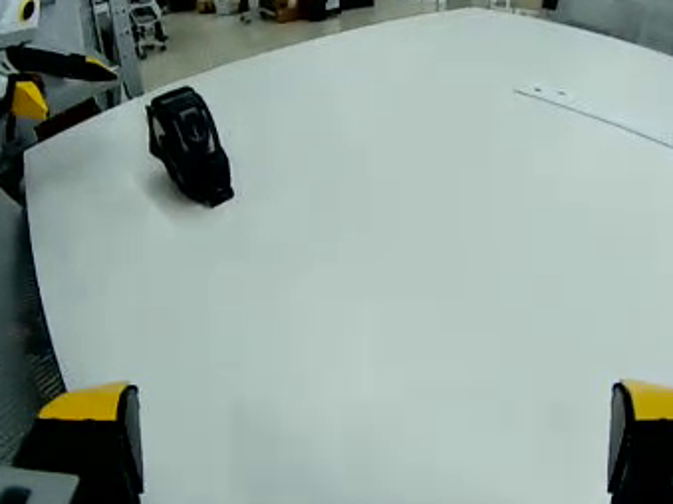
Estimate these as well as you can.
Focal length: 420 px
The camera sees the point at [169, 2] at a depth of 209.6in.
Of the point at [396, 403] and the point at [600, 131], the one nearer the lens is the point at [396, 403].
Of the point at [34, 40] and the point at [370, 268], nearest the camera position is the point at [370, 268].
A straight line from the point at [211, 58] to the point at [600, 131] would be 147.0in long.
Measured from the camera, the point at [211, 58] is 135.0in away.
As the crow flies, the point at [370, 268] to the point at [527, 72] is 19.1in.
The estimated depth of the point at [527, 72] from the camera is 22.0in.
The point at [396, 403] and the point at [34, 40] are 49.9in apart.
